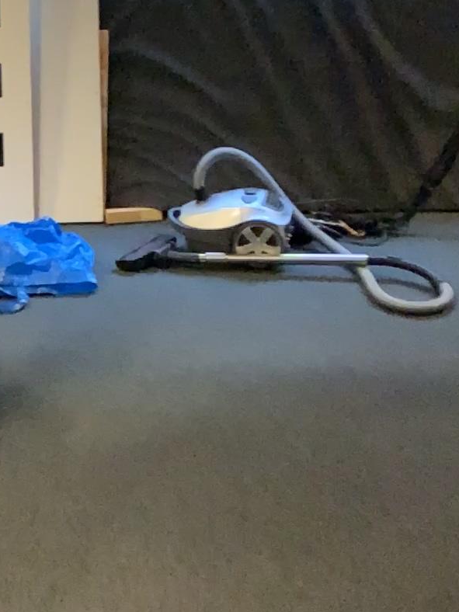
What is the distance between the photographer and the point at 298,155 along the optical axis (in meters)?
4.43

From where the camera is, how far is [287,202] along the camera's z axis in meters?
4.40

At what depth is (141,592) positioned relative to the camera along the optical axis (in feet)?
7.91

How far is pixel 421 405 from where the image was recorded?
10.3 feet

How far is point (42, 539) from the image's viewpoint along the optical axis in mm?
2566

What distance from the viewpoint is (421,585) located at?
2454 millimetres

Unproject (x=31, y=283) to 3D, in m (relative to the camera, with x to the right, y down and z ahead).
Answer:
(-0.60, -0.07, 3.71)

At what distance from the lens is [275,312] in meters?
3.65

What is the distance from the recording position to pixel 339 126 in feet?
14.5

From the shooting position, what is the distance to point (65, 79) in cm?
428
